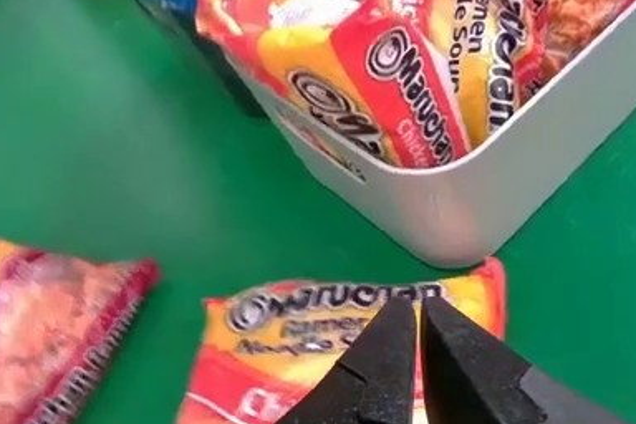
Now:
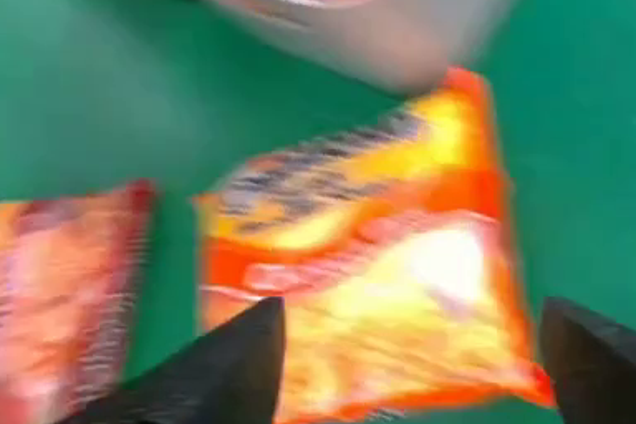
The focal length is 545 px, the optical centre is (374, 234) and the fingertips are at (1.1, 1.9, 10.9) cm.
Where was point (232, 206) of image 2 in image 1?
[241, 320]
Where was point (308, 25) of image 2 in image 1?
[367, 180]
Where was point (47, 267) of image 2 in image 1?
[25, 321]
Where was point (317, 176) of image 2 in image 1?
[332, 316]
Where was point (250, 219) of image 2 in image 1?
[256, 339]
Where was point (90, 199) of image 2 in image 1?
[92, 266]
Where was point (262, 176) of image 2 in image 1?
[279, 300]
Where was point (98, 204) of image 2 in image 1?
[99, 274]
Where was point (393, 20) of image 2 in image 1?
[446, 200]
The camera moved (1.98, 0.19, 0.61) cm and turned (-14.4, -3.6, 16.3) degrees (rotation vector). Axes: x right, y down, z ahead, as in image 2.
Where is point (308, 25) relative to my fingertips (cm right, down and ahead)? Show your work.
In image 1: (367, 180)
Lens distortion: small
Without the rotation = (367, 180) rotated by (14.4, 3.6, -16.3) degrees = (366, 36)
Parallax in x = 366 - 308 = 58 px
Pixels from centre = 366 - 374 = -8 px
Depth = (focal length * move right - pixels from centre * move ahead) / parallax = (545 * 1.98 - (-8) * 0.61) / 58 = (1079.1 - (-4.88)) / 58 = 1083.98 / 58 = 18.7 cm
Right of the camera = (x - centre x) * depth / focal length = (308 - 374) * 18.7 / 545 = -2.3 cm
Down from the camera = (y - centre y) * depth / focal length = (25 - 234) * 18.7 / 545 = -7.2 cm
From the fingertips = (right, down, depth) - fingertips = (-2.3, -7.2, 18.7) - (1.1, 1.9, 10.9) = (-3.4, -9.1, 7.8) cm
Between the fingers? no
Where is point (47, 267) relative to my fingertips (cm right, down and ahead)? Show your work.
In image 1: (25, 321)
Lens distortion: small
Without the rotation = (25, 321) rotated by (14.4, 3.6, -16.3) degrees = (97, 268)
Parallax in x = 97 - 47 = 50 px
Pixels from centre = 97 - 374 = -277 px
Depth = (focal length * move right - pixels from centre * move ahead) / parallax = (545 * 1.98 - (-277) * 0.61) / 50 = (1079.1 - (-168.97)) / 50 = 1248.07 / 50 = 25.0 cm
Right of the camera ~ -15.2 cm
Down from the camera ~ 1.5 cm
From the fingertips = (right, down, depth) - fingertips = (-15.2, 1.5, 25.0) - (1.1, 1.9, 10.9) = (-16.3, -0.4, 14.1) cm
Between the fingers? no
